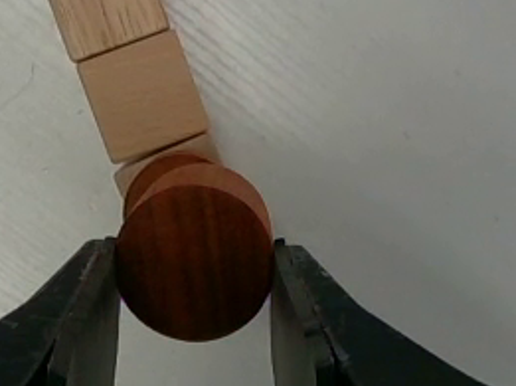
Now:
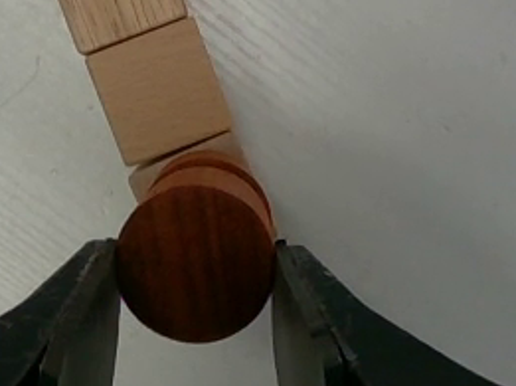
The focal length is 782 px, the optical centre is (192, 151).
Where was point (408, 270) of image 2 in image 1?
[369, 264]
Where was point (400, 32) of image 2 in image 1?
[363, 47]
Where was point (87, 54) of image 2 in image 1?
[79, 62]
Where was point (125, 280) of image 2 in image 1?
on the gripper
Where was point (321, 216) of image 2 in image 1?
[290, 214]
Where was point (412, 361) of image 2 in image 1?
on the gripper
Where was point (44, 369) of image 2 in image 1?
on the gripper
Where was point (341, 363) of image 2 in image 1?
on the gripper
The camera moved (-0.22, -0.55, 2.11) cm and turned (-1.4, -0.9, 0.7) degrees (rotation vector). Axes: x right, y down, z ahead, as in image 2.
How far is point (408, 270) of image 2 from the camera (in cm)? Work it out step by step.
Same point in image 1: (369, 264)
Lens distortion: small
Corrected for the turn = (369, 264) rotated by (1.4, 0.9, -0.7) degrees = (383, 243)
Disparity in y = 243 − 270 = -27 px
Pixels from centre = 243 − 151 = 92 px
Depth = (focal length × move down − pixels from centre × move ahead) / disparity = (782 × (-0.55) − 92 × 2.11) / (-27) = (-430.1 − 194.12) / (-27) = -624.22 / (-27) = 23.1 cm
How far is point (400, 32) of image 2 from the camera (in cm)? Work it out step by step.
Same point in image 1: (363, 47)
Lens distortion: small
Corrected for the turn = (363, 47) rotated by (1.4, 0.9, -0.7) degrees = (375, 25)
Disparity in x = 375 − 400 = -25 px
Pixels from centre = 375 − 192 = 183 px
Depth = (focal length × move right − pixels from centre × move ahead) / disparity = (782 × (-0.22) − 183 × 2.11) / (-25) = (-172.04 − 386.13) / (-25) = -558.17 / (-25) = 22.3 cm
